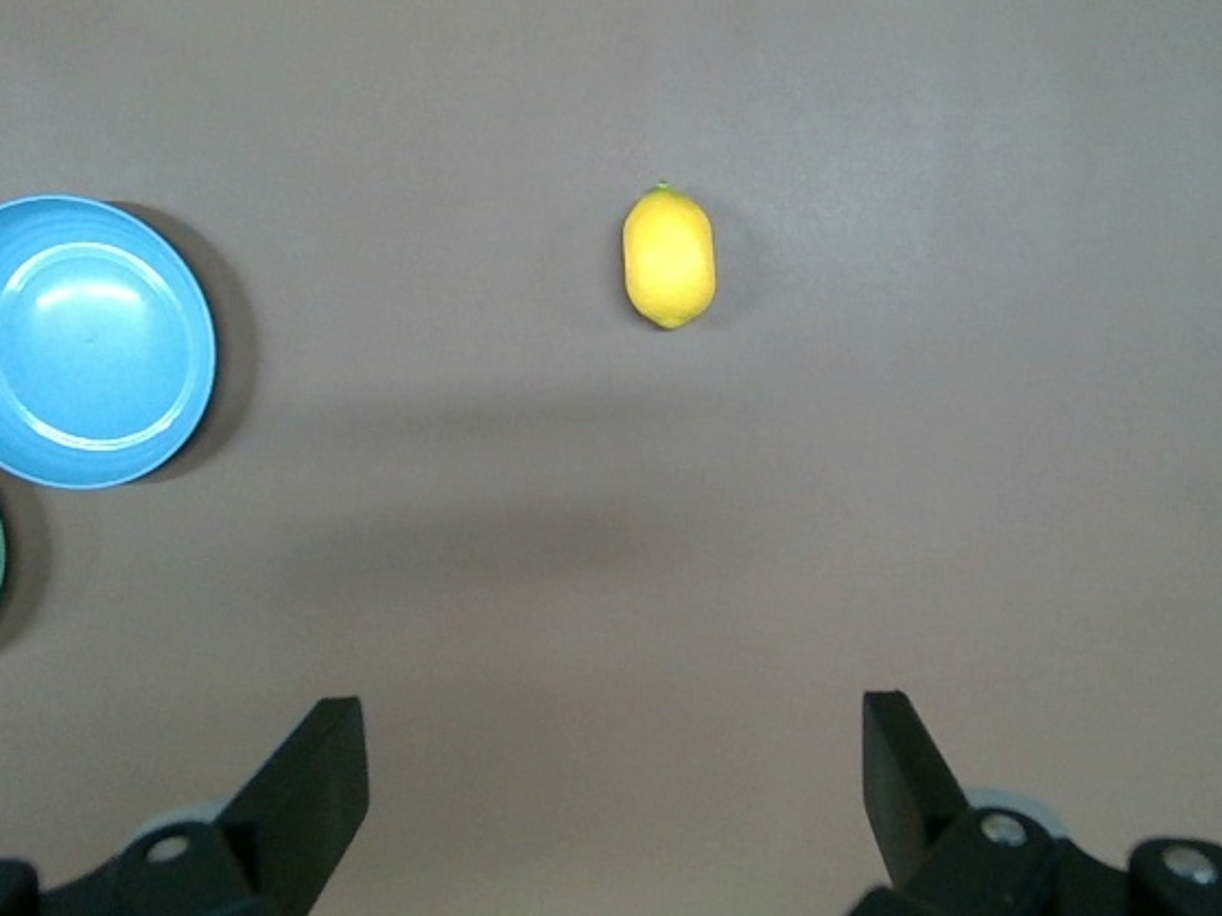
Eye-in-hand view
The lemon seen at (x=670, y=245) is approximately 57 mm in width.
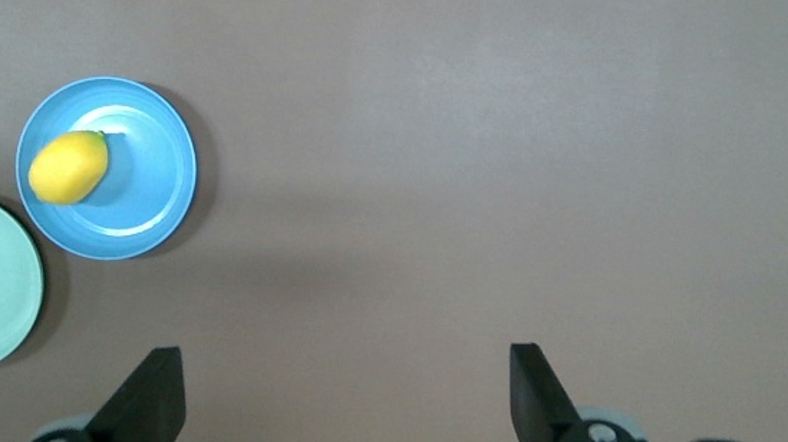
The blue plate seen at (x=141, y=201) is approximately 199 mm in width.
